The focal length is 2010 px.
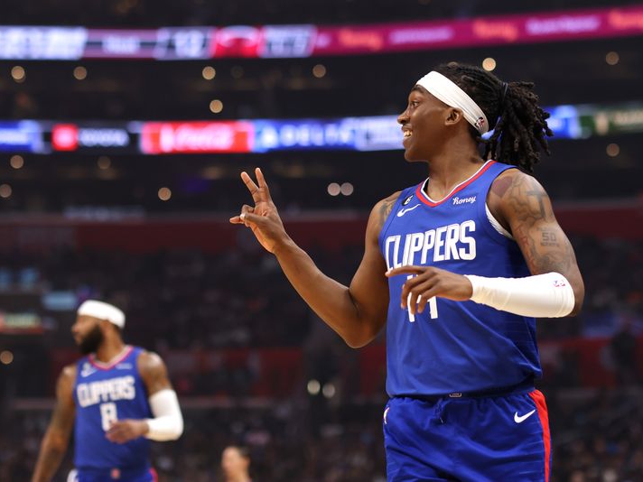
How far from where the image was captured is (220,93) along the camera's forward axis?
63712 mm

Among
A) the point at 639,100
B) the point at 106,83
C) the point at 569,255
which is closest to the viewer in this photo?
the point at 569,255

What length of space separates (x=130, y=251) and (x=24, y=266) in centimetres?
387

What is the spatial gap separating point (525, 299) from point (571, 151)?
53.5 metres

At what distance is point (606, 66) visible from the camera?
190ft

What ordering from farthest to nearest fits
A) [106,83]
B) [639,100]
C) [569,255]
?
1. [106,83]
2. [639,100]
3. [569,255]

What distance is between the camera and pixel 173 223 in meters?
60.5

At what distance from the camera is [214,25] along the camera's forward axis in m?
60.1

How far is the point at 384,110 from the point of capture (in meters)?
57.6

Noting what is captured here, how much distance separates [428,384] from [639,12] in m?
44.9

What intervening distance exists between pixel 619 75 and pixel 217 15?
12.3 meters

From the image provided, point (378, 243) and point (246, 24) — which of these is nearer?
point (378, 243)

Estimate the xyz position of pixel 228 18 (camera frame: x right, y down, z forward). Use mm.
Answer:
(-2764, -6647, 59994)

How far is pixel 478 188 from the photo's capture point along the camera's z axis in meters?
7.27

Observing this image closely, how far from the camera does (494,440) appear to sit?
6.75 metres

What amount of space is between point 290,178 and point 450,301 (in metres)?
56.1

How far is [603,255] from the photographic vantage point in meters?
49.7

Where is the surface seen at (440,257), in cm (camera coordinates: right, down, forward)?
(42, 6, 713)

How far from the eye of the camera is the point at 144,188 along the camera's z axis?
64.2 meters

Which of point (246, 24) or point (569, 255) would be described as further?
point (246, 24)

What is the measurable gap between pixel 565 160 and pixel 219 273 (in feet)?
36.0

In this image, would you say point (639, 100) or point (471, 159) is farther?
point (639, 100)

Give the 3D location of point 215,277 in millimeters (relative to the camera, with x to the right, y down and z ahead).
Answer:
(-2949, 1016, 55837)
